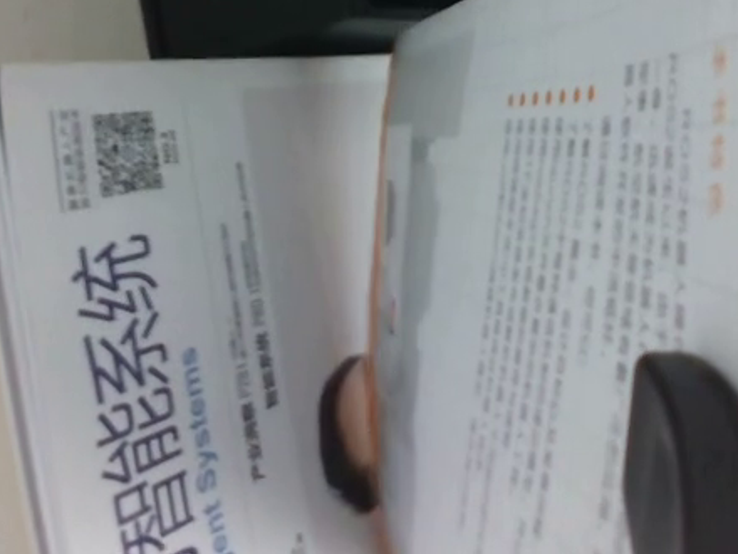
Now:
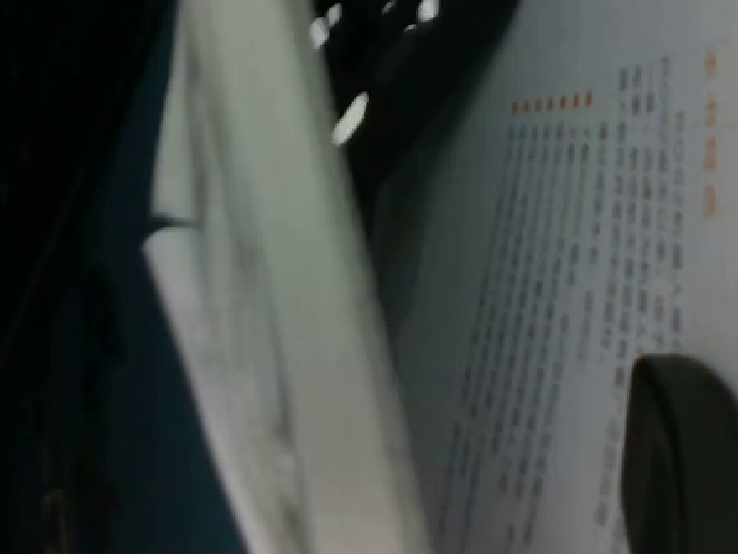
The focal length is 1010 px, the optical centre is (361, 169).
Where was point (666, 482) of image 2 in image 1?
on the gripper
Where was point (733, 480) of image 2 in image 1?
on the gripper
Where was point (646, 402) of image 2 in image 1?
on the gripper
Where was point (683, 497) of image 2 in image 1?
on the gripper
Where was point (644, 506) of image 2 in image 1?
on the gripper
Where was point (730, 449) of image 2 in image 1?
on the gripper
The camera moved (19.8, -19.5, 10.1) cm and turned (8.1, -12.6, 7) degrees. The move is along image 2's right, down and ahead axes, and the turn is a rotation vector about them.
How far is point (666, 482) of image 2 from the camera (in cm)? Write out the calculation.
Same point in image 1: it moves with the camera, so can't triangulate
Depth by eye ≈ 9.2 cm
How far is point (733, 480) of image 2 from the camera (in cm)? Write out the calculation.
Same point in image 1: it moves with the camera, so can't triangulate
Depth by eye ≈ 8.3 cm
